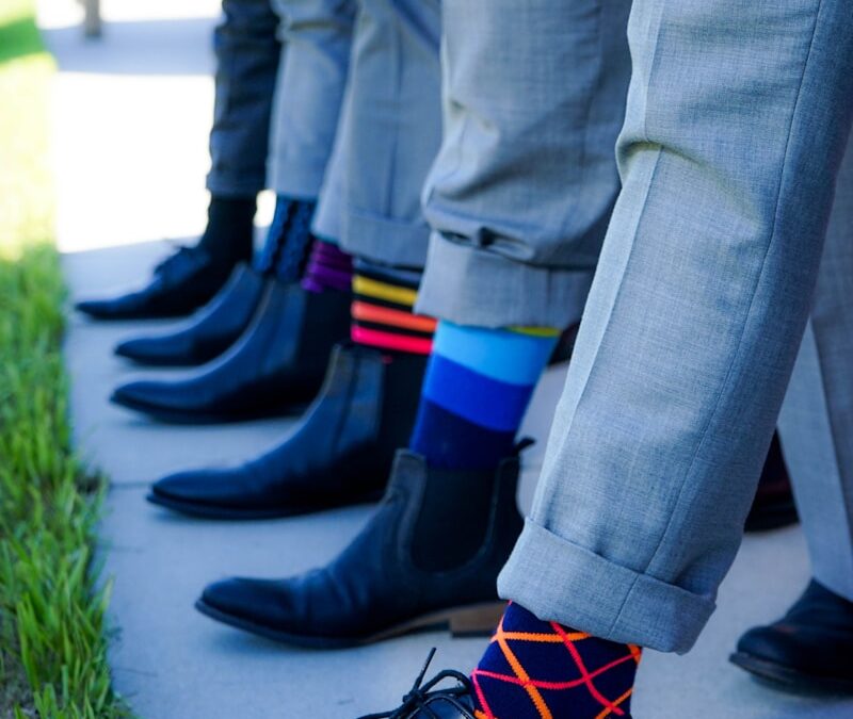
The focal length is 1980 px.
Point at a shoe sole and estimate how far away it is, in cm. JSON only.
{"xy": [425, 622], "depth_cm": 188.3}
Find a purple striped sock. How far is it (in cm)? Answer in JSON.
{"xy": [327, 268], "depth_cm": 249.9}
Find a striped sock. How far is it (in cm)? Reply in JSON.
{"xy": [478, 393], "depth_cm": 186.6}
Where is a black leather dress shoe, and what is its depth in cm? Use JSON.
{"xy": [395, 566], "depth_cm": 187.4}
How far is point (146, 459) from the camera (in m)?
2.386
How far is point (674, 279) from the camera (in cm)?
145.5
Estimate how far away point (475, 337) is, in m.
1.872
